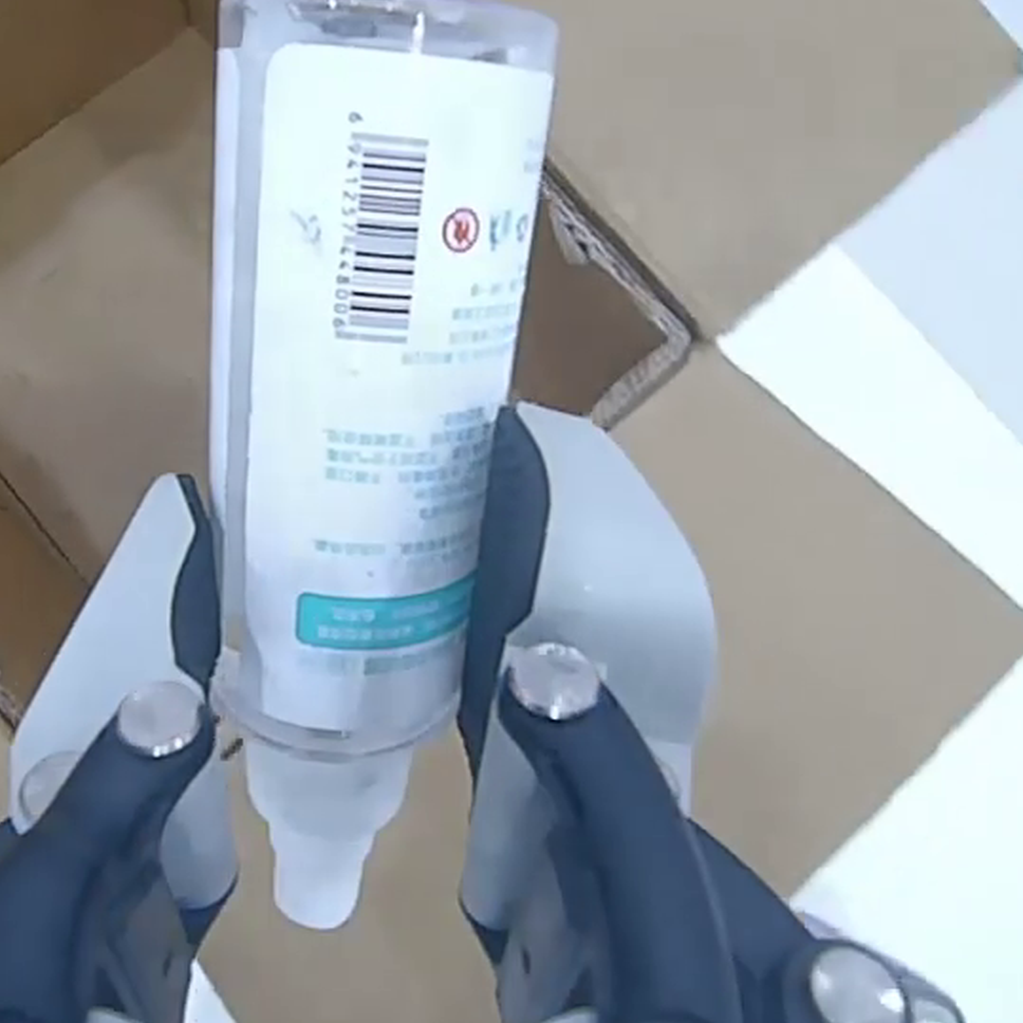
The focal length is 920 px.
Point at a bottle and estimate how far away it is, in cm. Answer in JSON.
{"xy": [380, 126], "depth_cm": 9.3}
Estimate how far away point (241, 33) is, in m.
0.098
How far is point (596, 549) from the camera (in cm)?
9.8
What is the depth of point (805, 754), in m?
0.243
